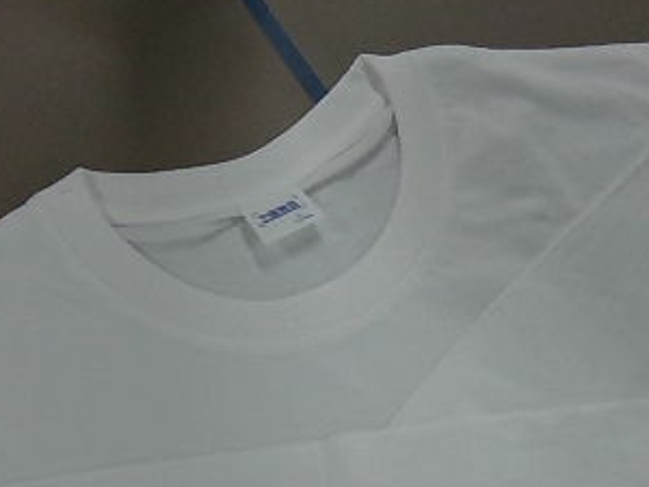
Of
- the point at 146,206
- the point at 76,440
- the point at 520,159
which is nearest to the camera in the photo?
the point at 76,440

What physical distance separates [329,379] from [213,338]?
0.052m

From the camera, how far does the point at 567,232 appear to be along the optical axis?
0.466m

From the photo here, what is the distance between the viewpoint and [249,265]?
440mm

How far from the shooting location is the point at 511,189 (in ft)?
1.563

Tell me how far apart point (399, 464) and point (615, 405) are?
98 millimetres

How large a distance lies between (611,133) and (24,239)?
0.282m

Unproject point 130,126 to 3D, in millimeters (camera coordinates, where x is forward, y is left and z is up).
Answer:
(471, 90, 54)

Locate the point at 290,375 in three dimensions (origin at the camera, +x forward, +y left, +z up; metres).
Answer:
(0.415, 0.014, -0.055)

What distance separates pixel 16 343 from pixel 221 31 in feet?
0.624

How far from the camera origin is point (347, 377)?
41.7 cm

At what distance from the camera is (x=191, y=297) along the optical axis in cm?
42.8

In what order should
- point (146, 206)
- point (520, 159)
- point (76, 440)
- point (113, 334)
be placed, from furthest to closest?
point (520, 159) > point (146, 206) > point (113, 334) > point (76, 440)

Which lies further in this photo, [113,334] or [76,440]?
[113,334]

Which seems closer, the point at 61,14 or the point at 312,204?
the point at 312,204

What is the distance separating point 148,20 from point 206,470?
23.3cm

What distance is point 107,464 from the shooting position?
1.265 feet

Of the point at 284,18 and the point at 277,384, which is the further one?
the point at 284,18

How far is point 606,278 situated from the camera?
45.5 cm

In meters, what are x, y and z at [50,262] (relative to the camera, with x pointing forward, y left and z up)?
(0.428, 0.116, -0.008)

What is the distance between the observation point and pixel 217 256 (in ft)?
1.445

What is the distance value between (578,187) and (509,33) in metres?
0.096

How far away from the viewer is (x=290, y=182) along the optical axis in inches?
18.19
